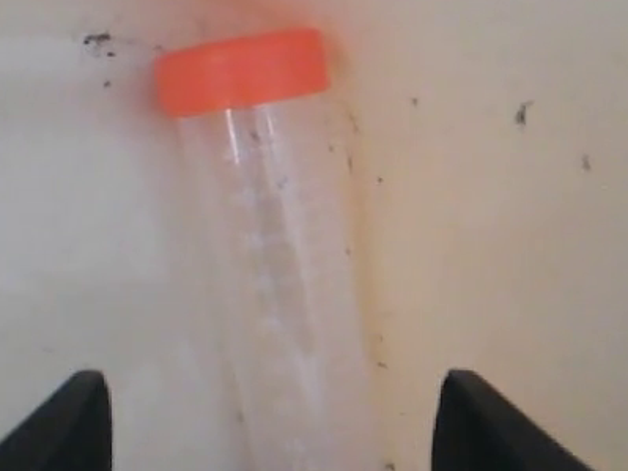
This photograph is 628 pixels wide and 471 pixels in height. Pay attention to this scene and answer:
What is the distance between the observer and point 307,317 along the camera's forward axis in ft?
0.573

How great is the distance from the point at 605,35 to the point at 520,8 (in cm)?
1.5

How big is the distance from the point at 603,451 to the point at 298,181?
0.077 m

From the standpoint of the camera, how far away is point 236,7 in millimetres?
165

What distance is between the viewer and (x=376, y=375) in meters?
0.184

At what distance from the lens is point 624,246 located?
127 millimetres

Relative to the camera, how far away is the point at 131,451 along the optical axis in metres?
0.165

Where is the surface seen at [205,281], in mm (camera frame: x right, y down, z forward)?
(-24, 10, 171)

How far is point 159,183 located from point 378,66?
2.05 inches

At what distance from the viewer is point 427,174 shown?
0.528 feet

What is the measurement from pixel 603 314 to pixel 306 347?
6.7cm

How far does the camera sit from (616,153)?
124 mm

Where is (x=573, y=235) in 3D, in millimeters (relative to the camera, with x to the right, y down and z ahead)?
(44, 0, 134)

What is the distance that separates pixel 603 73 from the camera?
4.77 inches

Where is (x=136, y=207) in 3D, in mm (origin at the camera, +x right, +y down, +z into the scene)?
(-38, -6, 163)

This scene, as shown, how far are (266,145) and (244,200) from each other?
1.4 centimetres

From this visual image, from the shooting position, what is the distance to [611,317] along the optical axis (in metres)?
0.131

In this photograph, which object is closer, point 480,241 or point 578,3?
point 578,3

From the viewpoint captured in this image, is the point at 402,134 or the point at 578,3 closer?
the point at 578,3

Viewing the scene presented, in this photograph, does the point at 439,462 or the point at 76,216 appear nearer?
the point at 439,462

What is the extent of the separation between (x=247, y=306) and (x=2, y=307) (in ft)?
0.166
